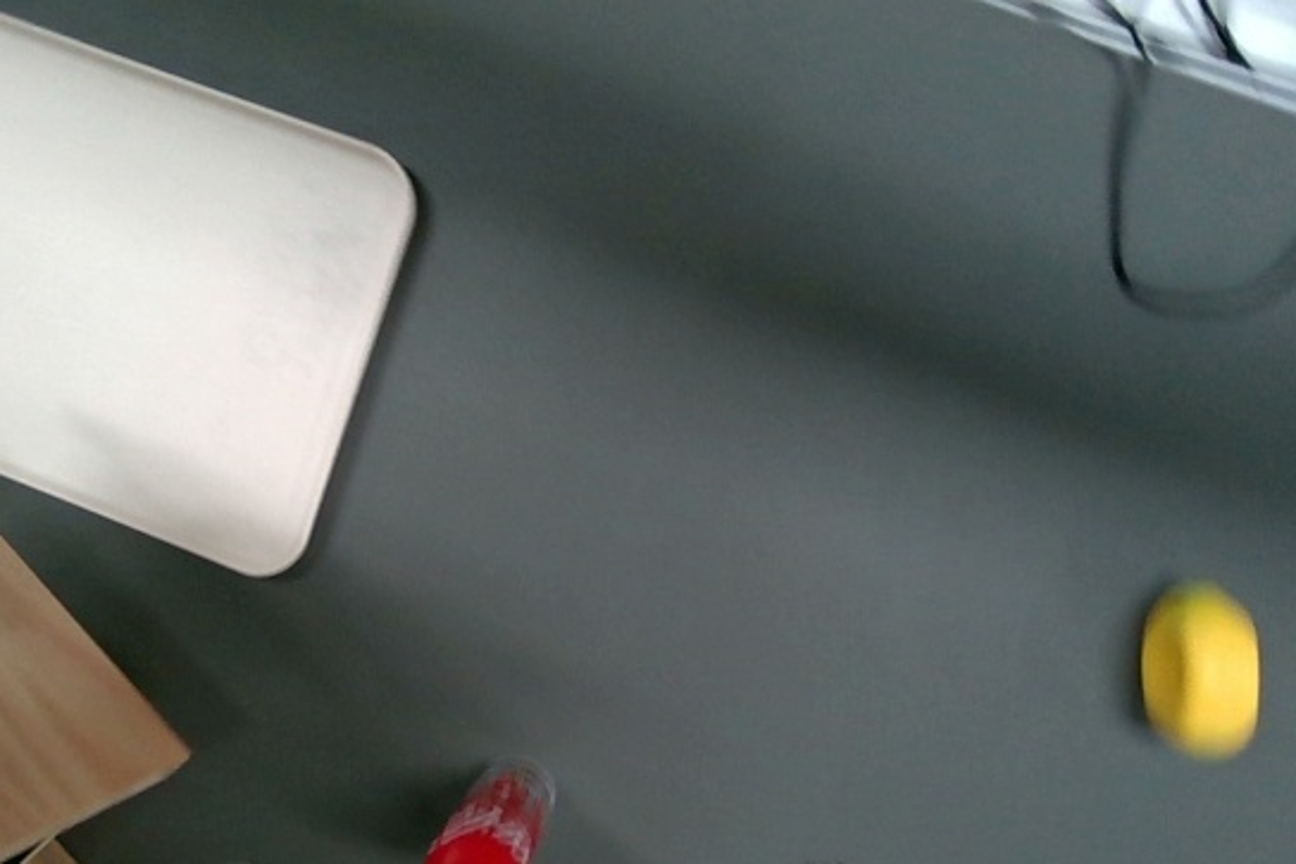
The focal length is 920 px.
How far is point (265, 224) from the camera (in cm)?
55.9
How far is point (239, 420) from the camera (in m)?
0.576
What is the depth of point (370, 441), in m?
0.568
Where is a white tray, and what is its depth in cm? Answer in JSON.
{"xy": [106, 272], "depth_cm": 57.5}
